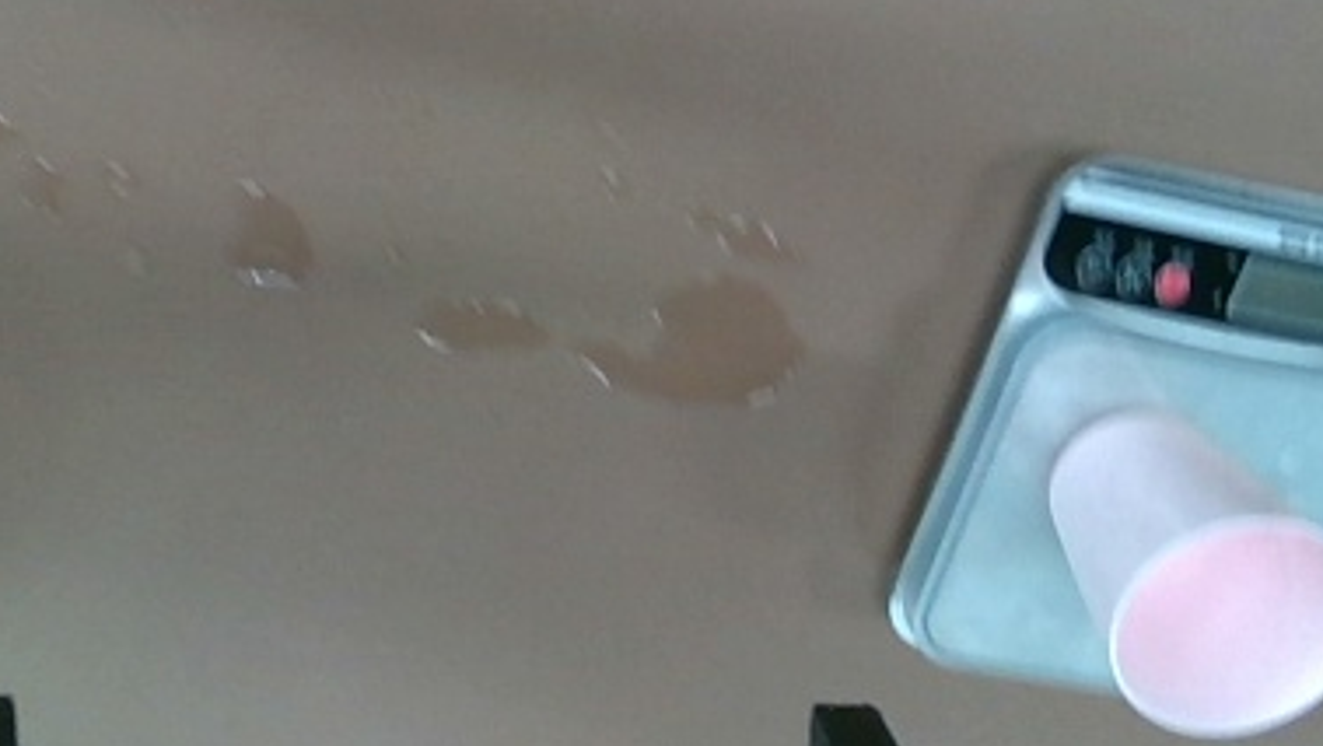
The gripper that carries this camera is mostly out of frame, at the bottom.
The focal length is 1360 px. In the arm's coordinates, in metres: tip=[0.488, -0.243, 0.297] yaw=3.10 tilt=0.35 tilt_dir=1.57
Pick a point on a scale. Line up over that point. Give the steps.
Scale: at (1219, 302)
Where the gripper would land: (455, 17)
Gap right in the picture ≈ 0.263 m
Gap up in the picture ≈ -0.100 m
Picture right, in the arm's axes = (cos(yaw), sin(yaw)) = (cos(3.10), sin(3.10)) = (-0.999, 0.042)
Picture up, in the arm's axes = (-sin(yaw), cos(yaw)) = (-0.042, -0.999)
Move = gap right * picture right + gap up * picture up = 0.263 * (-0.999, 0.042) + (-0.100) * (-0.042, -0.999) = (-0.259, 0.111) m
Goal = tip + move = (0.488, -0.243) + (-0.259, 0.111) = (0.229, -0.132) m
Length of the move = sqrt((-0.259)^2 + 0.111^2) = 0.282 m
Already lined up (within 0.02 m)? 0.282 >= 0.02, so no
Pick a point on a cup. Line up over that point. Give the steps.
Cup: at (1230, 607)
Where the gripper would land: (455, 17)
Gap right in the picture ≈ 0.225 m
Gap up in the picture ≈ -0.147 m
Picture right, in the arm's axes = (cos(yaw), sin(yaw)) = (cos(3.10), sin(3.10)) = (-0.999, 0.042)
Picture up, in the arm's axes = (-sin(yaw), cos(yaw)) = (-0.042, -0.999)
Move = gap right * picture right + gap up * picture up = 0.225 * (-0.999, 0.042) + (-0.147) * (-0.042, -0.999) = (-0.219, 0.156) m
Goal = tip + move = (0.488, -0.243) + (-0.219, 0.156) = (0.269, -0.087) m
Length of the move = sqrt((-0.219)^2 + 0.156^2) = 0.269 m
Already lined up (within 0.02 m)? 0.269 >= 0.02, so no
